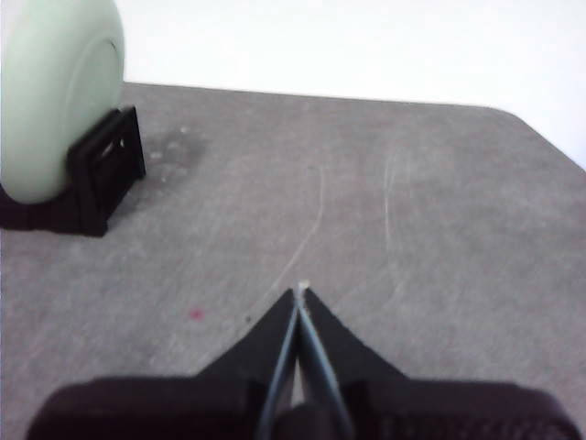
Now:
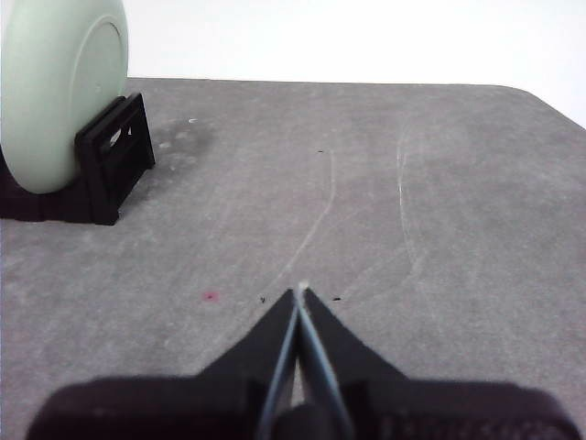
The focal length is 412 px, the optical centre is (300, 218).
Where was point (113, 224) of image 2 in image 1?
[101, 236]
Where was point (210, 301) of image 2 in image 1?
[196, 319]
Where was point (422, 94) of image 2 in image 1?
[412, 113]
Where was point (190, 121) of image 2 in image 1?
[183, 131]
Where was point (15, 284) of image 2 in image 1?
[2, 296]
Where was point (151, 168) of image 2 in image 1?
[141, 178]
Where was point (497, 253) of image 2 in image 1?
[477, 279]
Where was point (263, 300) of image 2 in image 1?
[248, 319]
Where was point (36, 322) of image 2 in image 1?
[22, 336]
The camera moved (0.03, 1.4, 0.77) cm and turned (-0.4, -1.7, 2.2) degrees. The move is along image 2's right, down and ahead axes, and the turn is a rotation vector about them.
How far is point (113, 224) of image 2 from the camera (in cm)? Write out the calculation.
In image 1: (101, 236)
Lens distortion: small
Corrected for the turn = (101, 236) rotated by (0.4, 1.7, -2.2) degrees = (117, 240)
Disparity in y = 240 - 224 = 16 px
Pixels from centre = 240 - 218 = 22 px
Depth = (focal length × move down - pixels from centre × move ahead) / disparity = (412 × 1.4 - 22 × 0.77) / 16 = (576.8 - 16.94) / 16 = 559.86 / 16 = 35.0 cm
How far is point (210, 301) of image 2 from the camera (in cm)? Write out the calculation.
In image 1: (196, 319)
Lens distortion: small
Corrected for the turn = (196, 319) rotated by (0.4, 1.7, -2.2) degrees = (213, 319)
Disparity in y = 319 - 301 = 18 px
Pixels from centre = 319 - 218 = 101 px
Depth = (focal length × move down - pixels from centre × move ahead) / disparity = (412 × 1.4 - 101 × 0.77) / 18 = (576.8 - 77.77) / 18 = 499.03 / 18 = 27.7 cm
